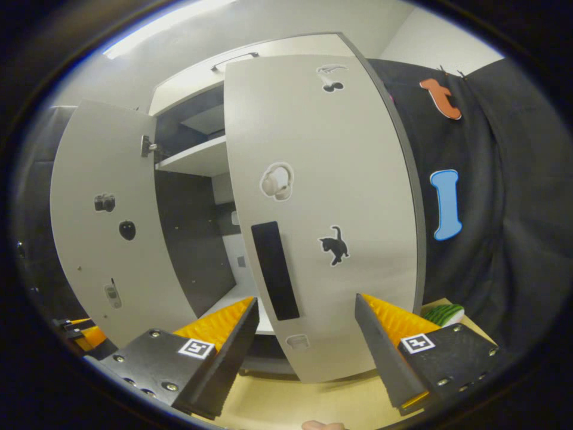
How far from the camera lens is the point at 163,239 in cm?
31.8

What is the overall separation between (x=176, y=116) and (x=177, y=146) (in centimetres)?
9.0

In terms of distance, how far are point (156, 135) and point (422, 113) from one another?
0.844m

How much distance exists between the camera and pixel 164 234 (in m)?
0.327

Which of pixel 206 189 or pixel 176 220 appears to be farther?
pixel 206 189

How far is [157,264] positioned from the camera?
0.925 feet

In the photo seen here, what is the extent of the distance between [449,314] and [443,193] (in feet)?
1.589

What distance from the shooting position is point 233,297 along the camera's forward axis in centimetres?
48.3

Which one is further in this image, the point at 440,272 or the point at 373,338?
the point at 440,272

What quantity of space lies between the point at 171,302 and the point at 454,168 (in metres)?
0.960

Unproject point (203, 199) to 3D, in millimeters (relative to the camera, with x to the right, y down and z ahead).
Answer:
(-239, -50, 515)

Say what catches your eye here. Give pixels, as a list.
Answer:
- sticker-dotted white cabinet (326, 197)

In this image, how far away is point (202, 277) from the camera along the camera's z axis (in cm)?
41.6

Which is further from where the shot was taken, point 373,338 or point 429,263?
point 429,263

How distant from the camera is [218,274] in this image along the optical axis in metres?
0.502

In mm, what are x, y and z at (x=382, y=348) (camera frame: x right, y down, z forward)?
(50, 82, 70)

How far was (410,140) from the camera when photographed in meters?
0.522

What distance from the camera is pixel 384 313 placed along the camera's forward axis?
10.1 cm
